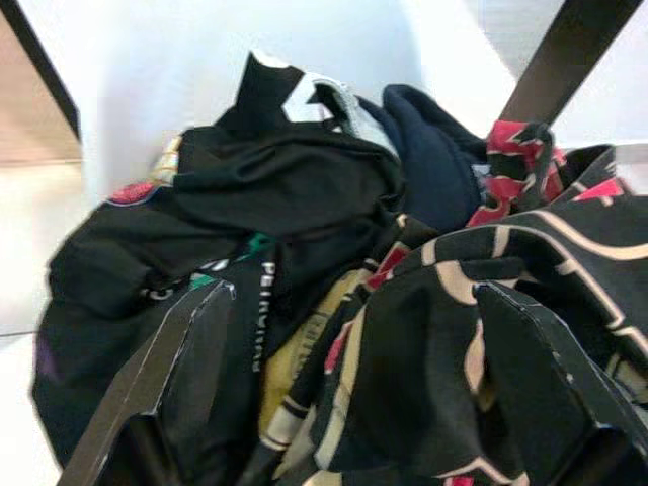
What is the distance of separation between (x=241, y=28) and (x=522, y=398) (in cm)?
30.8

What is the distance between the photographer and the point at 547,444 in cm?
7.7

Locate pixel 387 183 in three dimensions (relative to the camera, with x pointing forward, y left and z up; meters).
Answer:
(0.216, -0.032, 0.030)

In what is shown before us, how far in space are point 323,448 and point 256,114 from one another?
0.16m

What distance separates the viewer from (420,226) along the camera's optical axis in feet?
0.61

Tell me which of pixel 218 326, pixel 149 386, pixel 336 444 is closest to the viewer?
pixel 149 386

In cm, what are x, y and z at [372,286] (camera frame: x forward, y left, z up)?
(17.9, -2.0, -1.9)

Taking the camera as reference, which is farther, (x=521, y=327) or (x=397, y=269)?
(x=397, y=269)

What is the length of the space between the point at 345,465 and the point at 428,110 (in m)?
0.23

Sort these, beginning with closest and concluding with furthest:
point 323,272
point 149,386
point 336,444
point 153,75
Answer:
point 149,386, point 336,444, point 323,272, point 153,75

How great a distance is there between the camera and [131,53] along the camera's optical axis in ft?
0.93

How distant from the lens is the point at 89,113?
0.976ft

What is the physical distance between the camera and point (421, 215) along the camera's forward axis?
0.22 meters

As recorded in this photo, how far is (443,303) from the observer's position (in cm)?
12.6

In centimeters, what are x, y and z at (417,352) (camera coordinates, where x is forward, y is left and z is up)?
(12.6, -2.8, -3.4)

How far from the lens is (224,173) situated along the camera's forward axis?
0.664 feet

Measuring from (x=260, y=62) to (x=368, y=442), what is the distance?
0.18 meters

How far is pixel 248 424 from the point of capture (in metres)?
0.19

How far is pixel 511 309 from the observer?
93 millimetres

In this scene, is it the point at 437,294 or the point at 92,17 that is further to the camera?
the point at 92,17

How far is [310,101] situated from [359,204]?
0.06 metres

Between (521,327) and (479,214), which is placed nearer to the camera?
(521,327)

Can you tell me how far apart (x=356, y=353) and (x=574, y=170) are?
0.469 ft
